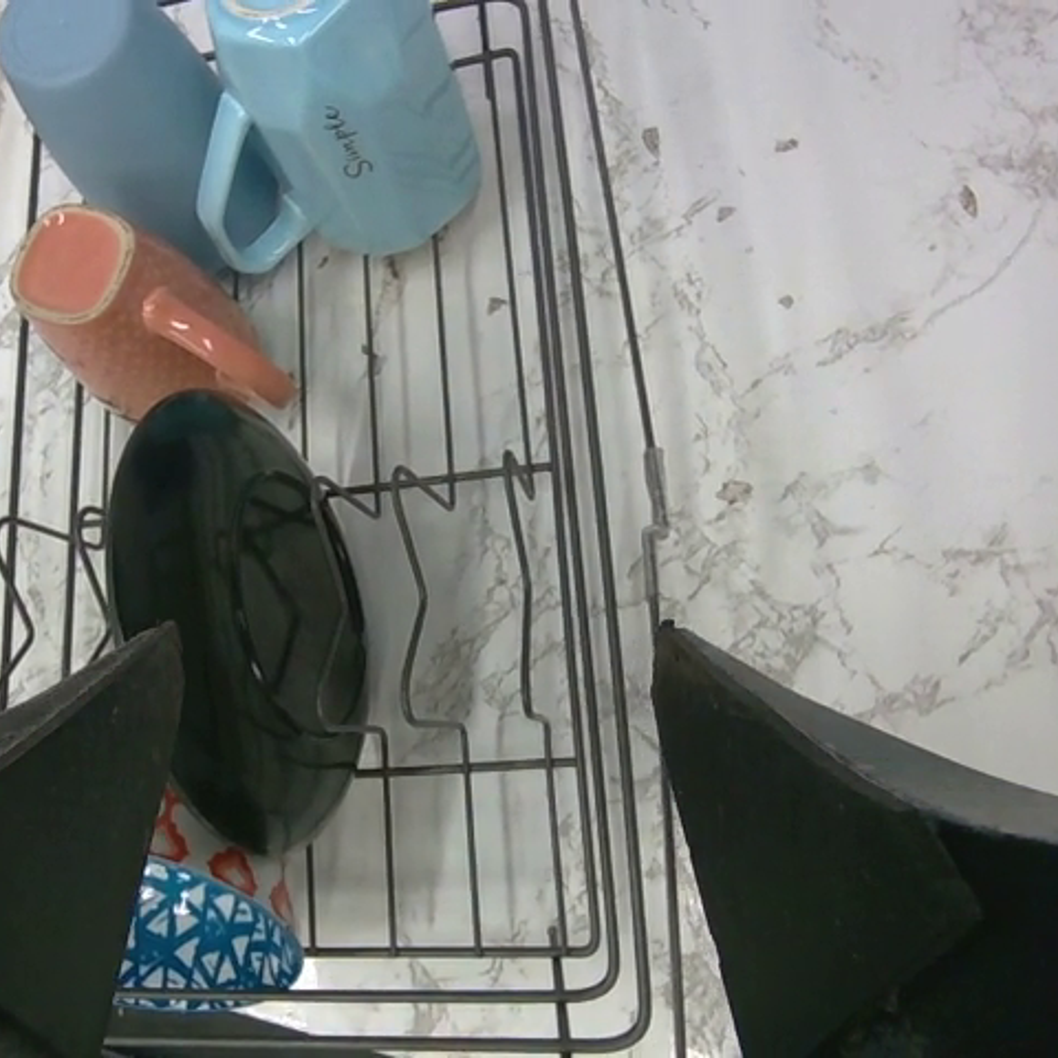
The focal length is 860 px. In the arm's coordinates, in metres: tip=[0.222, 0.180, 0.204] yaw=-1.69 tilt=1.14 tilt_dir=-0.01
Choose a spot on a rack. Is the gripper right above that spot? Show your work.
Rack: at (470, 887)
Where the gripper would land: (533, 712)
Gap right in the picture ≈ -0.026 m
Gap up in the picture ≈ -0.063 m
Picture right, in the arm's axes = (cos(yaw), sin(yaw)) = (cos(-1.69), sin(-1.69)) = (-0.119, -0.993)
Picture up, in the arm's axes = (-sin(yaw), cos(yaw)) = (0.993, -0.119)
Move = gap right * picture right + gap up * picture up = -0.026 * (-0.119, -0.993) + (-0.063) * (0.993, -0.119) = (-0.059, 0.033) m
New position = tip + move = (0.222, 0.180) + (-0.059, 0.033) = (0.163, 0.213) m
Distance to move = sqrt((-0.059)^2 + 0.033^2) = 0.068 m
Lined up (within 0.02 m)? 0.068 >= 0.02, so no
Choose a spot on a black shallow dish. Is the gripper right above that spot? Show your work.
Black shallow dish: at (221, 549)
Where the gripper would land: (533, 712)
Gap right in the picture ≈ -0.072 m
Gap up in the picture ≈ 0.040 m
Picture right, in the arm's axes = (cos(yaw), sin(yaw)) = (cos(-1.69), sin(-1.69)) = (-0.119, -0.993)
Picture up, in the arm's axes = (-sin(yaw), cos(yaw)) = (0.993, -0.119)
Move = gap right * picture right + gap up * picture up = -0.072 * (-0.119, -0.993) + 0.040 * (0.993, -0.119) = (0.048, 0.067) m
New position = tip + move = (0.222, 0.180) + (0.048, 0.067) = (0.270, 0.247) m
Distance to move = sqrt(0.048^2 + 0.067^2) = 0.082 m
Lined up (within 0.02 m)? 0.082 >= 0.02, so no
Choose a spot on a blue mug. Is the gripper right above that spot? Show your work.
Blue mug: at (344, 82)
Where the gripper would land: (533, 712)
Gap right in the picture ≈ -0.041 m
Gap up in the picture ≈ 0.194 m
Picture right, in the arm's axes = (cos(yaw), sin(yaw)) = (cos(-1.69), sin(-1.69)) = (-0.119, -0.993)
Picture up, in the arm's axes = (-sin(yaw), cos(yaw)) = (0.993, -0.119)
Move = gap right * picture right + gap up * picture up = -0.041 * (-0.119, -0.993) + 0.194 * (0.993, -0.119) = (0.198, 0.018) m
New position = tip + move = (0.222, 0.180) + (0.198, 0.018) = (0.420, 0.198) m
Distance to move = sqrt(0.198^2 + 0.018^2) = 0.199 m
Lined up (within 0.02 m)? 0.199 >= 0.02, so no
